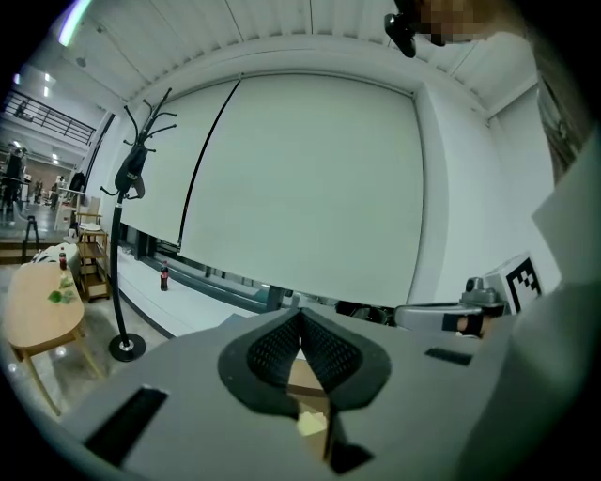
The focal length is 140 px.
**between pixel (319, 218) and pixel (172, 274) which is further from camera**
pixel (172, 274)

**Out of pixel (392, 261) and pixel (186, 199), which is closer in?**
pixel (392, 261)

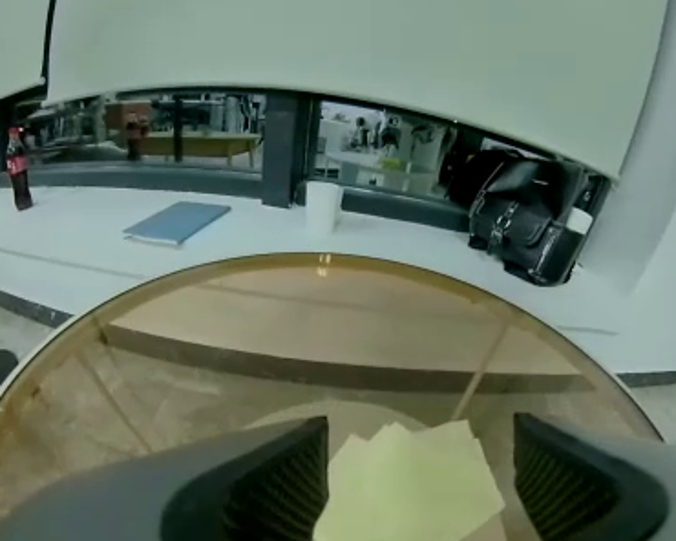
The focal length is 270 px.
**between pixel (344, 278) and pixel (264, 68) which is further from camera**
pixel (264, 68)

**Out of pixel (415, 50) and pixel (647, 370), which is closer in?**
pixel (415, 50)

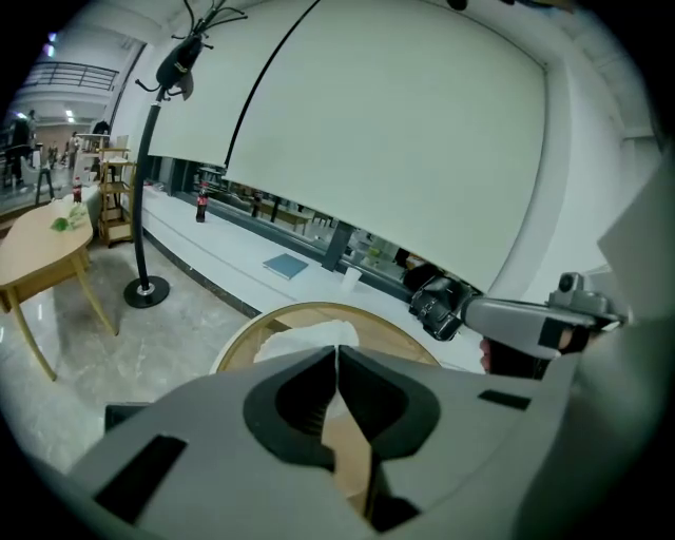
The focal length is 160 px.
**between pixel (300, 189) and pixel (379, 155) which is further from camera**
pixel (300, 189)

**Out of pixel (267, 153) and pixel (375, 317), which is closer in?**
pixel (375, 317)

